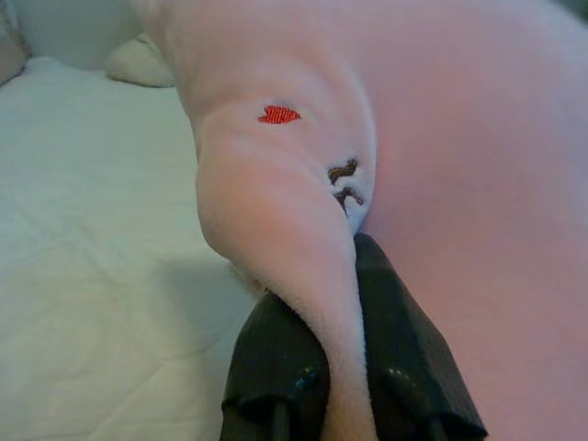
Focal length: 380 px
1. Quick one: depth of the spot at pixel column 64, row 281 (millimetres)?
That's 395 millimeters.
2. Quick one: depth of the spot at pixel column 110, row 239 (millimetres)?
That's 468 millimeters.
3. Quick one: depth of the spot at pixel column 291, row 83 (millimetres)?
That's 106 millimeters.
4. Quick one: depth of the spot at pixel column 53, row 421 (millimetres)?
That's 292 millimeters.
